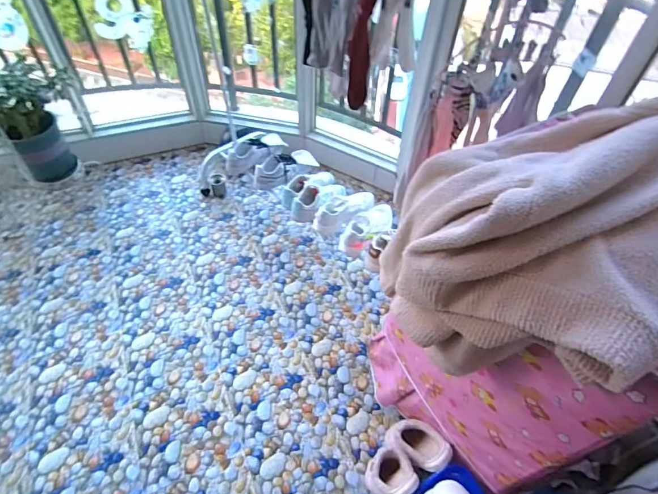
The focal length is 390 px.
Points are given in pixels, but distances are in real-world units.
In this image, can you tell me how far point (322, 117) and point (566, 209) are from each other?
1.631 meters

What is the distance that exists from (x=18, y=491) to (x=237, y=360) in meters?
0.687

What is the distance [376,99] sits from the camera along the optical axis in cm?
182.8

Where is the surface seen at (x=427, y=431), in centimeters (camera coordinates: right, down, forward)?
(29.0, 53.9, 114.9)

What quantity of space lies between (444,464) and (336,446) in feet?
1.169

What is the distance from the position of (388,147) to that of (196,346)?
1253 mm

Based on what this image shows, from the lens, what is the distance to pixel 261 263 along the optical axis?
1.708 meters

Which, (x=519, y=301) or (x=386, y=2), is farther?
(x=386, y=2)

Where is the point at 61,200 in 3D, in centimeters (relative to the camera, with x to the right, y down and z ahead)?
(-126.2, -22.2, 188.5)

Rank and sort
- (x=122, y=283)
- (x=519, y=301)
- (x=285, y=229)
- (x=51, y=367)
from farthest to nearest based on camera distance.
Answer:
(x=285, y=229), (x=122, y=283), (x=51, y=367), (x=519, y=301)

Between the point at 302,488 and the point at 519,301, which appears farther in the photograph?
the point at 302,488

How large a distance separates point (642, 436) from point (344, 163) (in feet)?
5.265

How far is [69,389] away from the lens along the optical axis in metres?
1.342

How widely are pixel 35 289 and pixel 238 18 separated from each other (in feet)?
4.718

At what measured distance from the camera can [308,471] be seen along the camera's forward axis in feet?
3.973

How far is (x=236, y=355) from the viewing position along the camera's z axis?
4.773 feet

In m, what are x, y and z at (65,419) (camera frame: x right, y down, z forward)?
(-0.838, 0.549, 1.283)

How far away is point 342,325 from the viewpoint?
1533 mm

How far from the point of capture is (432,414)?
113.4cm

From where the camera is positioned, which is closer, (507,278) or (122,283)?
(507,278)

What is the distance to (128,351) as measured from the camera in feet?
4.696

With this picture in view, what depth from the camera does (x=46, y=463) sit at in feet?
3.955

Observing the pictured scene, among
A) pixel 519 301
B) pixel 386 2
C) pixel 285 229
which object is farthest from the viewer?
pixel 285 229
